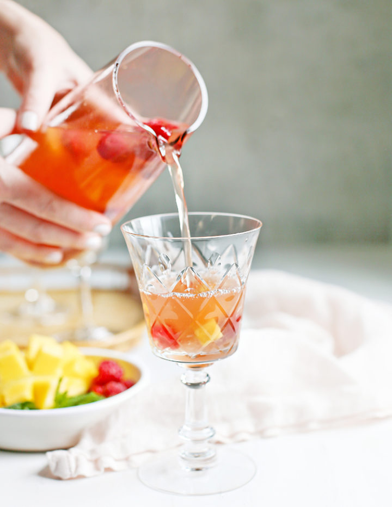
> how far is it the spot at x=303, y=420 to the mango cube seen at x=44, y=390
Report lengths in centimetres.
17 cm
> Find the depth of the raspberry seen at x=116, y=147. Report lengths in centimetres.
59 cm
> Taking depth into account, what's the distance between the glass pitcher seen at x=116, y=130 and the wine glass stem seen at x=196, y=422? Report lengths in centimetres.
18 cm
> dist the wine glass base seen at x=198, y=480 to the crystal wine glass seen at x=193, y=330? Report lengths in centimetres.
9 cm
